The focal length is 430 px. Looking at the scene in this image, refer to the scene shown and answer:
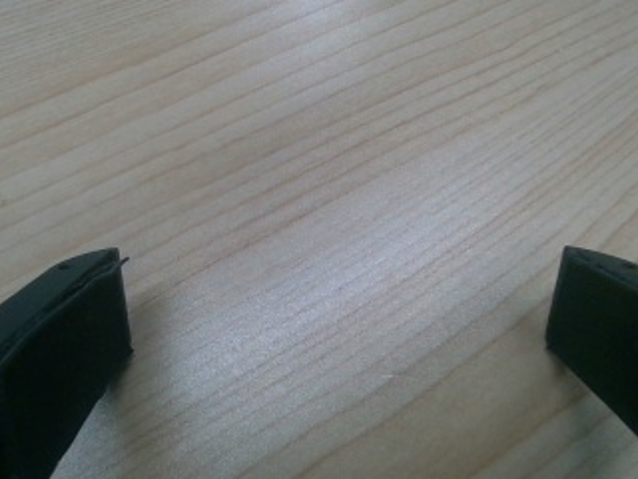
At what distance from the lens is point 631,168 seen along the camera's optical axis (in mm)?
122

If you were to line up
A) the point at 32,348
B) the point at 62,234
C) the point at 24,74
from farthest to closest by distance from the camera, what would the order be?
the point at 24,74, the point at 62,234, the point at 32,348

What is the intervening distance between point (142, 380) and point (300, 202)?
5.6 centimetres

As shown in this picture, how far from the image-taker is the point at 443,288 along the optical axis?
0.10 metres

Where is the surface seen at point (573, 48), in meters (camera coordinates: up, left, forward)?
(0.061, -0.081, 0.142)

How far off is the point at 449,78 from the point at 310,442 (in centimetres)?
10.9

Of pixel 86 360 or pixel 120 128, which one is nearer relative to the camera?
pixel 86 360

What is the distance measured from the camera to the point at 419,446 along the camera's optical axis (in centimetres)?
8.9

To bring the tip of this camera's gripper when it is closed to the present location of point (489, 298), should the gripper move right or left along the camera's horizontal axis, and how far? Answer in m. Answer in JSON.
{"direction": "right", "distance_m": 0.037}

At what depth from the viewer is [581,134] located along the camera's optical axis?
0.13 m

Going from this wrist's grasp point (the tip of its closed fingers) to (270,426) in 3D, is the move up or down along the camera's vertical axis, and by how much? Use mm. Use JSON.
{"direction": "down", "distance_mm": 31}

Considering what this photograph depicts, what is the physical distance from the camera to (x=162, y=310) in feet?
0.32

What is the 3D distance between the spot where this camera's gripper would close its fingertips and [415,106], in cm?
5.5

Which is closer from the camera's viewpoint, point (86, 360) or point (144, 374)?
point (86, 360)

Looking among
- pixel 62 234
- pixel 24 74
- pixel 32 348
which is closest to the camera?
pixel 32 348

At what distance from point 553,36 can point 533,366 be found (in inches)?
4.27

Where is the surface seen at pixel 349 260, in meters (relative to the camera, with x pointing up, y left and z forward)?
(-0.005, -0.007, 0.106)

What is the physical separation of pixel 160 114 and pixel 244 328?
68 mm

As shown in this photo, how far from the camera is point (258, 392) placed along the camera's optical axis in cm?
9.1

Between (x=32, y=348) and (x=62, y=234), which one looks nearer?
(x=32, y=348)

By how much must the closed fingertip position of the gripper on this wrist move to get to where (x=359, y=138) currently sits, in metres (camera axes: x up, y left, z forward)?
(0.036, -0.009, 0.009)

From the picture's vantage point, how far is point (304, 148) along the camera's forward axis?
0.12 m

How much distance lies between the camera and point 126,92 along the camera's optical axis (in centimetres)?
12.6

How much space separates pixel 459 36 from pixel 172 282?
11.8cm

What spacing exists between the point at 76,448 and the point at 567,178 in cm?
13.4

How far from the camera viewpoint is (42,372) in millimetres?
60

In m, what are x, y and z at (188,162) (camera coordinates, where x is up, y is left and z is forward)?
(0.021, 0.036, 0.116)
